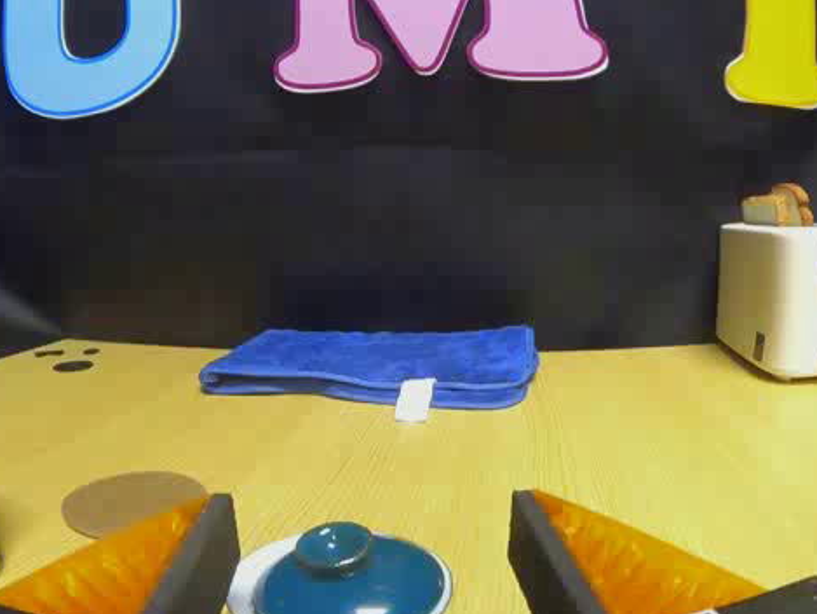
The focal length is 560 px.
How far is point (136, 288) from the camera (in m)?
0.75
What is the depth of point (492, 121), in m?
0.60
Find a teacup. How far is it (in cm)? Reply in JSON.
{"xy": [338, 602], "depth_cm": 14.8}
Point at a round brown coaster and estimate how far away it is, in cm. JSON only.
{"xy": [131, 503], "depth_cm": 31.2}
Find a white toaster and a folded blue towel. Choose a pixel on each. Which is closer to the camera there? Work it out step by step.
White toaster: at (796, 297), depth ~ 42.5 cm
Folded blue towel: at (378, 365), depth ~ 60.4 cm
Depths: 42.5 < 60.4
Closer to the camera: white toaster
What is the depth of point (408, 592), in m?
0.15
